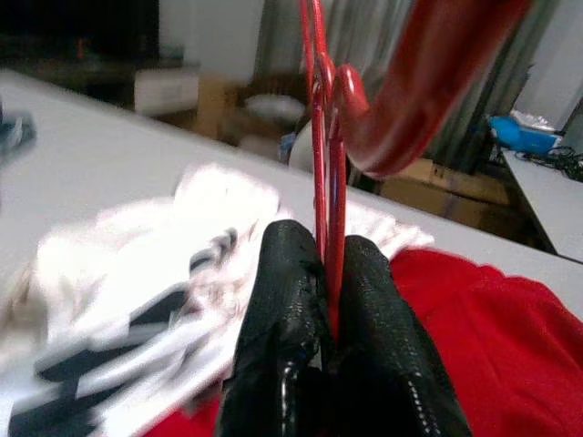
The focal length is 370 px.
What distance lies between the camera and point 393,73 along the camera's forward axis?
1.97 inches

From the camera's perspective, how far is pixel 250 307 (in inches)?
2.58

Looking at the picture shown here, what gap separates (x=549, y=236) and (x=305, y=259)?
70.0 cm

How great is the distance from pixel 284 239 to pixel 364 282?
2.0 centimetres

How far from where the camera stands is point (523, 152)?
1.096 m

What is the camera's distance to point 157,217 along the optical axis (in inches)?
17.70

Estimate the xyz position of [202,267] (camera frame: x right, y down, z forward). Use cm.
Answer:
(-7.8, 4.5, 32.5)

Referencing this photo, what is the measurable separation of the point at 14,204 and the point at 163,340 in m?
0.370

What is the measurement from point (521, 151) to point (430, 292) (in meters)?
1.006

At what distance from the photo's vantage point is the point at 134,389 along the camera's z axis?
0.683 feet

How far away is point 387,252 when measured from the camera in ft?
1.308

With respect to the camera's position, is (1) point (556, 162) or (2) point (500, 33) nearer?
(2) point (500, 33)

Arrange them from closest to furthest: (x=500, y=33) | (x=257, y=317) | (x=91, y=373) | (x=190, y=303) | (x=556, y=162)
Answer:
(x=500, y=33) → (x=257, y=317) → (x=91, y=373) → (x=190, y=303) → (x=556, y=162)

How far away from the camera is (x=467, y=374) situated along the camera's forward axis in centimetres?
21.7

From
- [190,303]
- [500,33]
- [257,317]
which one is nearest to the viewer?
[500,33]

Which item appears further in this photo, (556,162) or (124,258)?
(556,162)

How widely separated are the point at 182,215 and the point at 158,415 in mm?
294

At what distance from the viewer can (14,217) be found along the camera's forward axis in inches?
17.57

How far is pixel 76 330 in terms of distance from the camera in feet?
0.771

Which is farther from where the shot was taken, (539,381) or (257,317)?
(539,381)

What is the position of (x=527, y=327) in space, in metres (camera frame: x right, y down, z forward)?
(0.163, 0.077, 0.253)

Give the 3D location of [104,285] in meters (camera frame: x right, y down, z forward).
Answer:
(-0.140, 0.052, 0.274)

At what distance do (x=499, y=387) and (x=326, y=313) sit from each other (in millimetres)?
203
